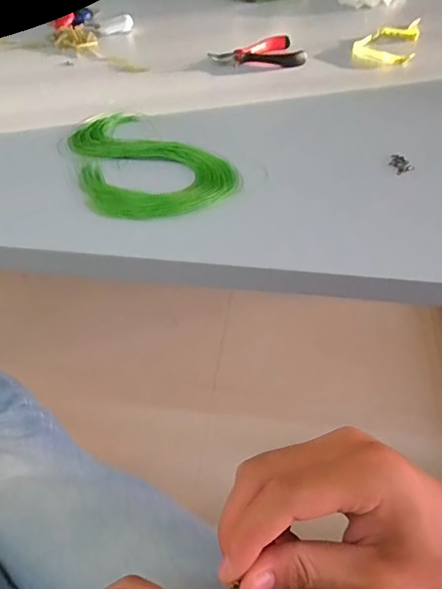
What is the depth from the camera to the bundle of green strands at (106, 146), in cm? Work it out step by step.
Opposite edges: (68, 137), (211, 205)
Real span across the view ≈ 14.9 cm
Apparent span = √((211 - 68)² + (205 - 137)²) = 158 px
Focal length ≈ 470 px
Depth = focal length · real span / apparent span = 470 · 14.9 / 158 = 44.3 cm
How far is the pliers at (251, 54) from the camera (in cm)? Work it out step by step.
Opposite edges: (208, 53), (307, 57)
Real span across the view ≈ 12.9 cm
Apparent span = √((307 - 208)² + (57 - 53)²) = 99 px
Depth = focal length · real span / apparent span = 470 · 12.9 / 99 = 61.2 cm
